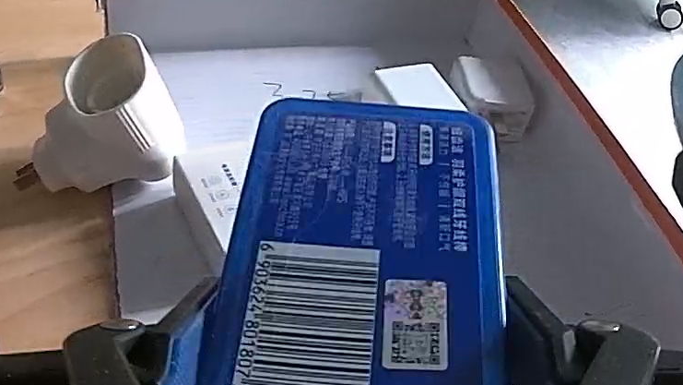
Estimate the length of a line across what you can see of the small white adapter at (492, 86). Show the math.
Physical span: about 5.0 cm
Endpoints: (460, 56), (529, 121)
Span in pixels = sqrt((529 - 460)^2 + (121 - 56)^2) = 95 px
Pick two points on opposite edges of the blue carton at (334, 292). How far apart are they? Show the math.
Physical span: about 5.3 cm
Endpoints: (217, 288), (504, 300)
Span in pixels = sqrt((504 - 217)^2 + (300 - 288)^2) = 287 px
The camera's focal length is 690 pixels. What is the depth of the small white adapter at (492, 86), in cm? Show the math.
Distance = focal length * physical span / span in pixels = 690 * 5.0 / 95 = 36.3 cm
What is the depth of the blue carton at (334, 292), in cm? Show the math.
Distance = focal length * physical span / span in pixels = 690 * 5.3 / 287 = 12.7 cm
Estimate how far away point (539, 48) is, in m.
0.36
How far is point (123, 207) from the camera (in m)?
0.29
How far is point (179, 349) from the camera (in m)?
0.11
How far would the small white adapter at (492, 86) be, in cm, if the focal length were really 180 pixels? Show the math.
Distance = focal length * physical span / span in pixels = 180 * 5.0 / 95 = 9.5 cm
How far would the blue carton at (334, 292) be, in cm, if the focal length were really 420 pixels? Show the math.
Distance = focal length * physical span / span in pixels = 420 * 5.3 / 287 = 7.8 cm
